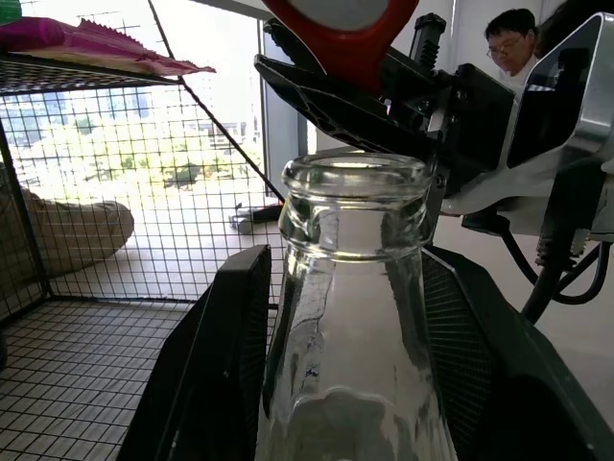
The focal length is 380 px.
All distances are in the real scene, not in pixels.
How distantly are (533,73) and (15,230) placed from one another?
1.442 feet

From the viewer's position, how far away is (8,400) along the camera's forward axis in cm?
25.2

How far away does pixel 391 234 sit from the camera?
2.98 inches

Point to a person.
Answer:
[512, 37]

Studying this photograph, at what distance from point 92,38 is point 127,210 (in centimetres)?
38.0

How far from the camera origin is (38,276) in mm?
391

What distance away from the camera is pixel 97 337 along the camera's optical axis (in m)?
0.322

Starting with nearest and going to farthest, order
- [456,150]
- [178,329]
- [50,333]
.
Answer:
1. [178,329]
2. [456,150]
3. [50,333]

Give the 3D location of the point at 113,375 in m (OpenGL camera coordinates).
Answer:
(-0.143, -0.105, -0.275)

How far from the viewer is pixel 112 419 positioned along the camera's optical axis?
23.4cm

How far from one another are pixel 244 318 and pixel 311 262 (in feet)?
0.057

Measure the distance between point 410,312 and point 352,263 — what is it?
15 mm

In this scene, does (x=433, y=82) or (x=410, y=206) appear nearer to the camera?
(x=410, y=206)

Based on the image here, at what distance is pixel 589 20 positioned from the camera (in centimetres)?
11.4

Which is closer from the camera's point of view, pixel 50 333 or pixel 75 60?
pixel 75 60

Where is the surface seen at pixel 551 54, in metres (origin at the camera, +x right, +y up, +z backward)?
(0.084, 0.062, -0.130)

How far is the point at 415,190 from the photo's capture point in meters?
0.076

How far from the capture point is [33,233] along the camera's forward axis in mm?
383
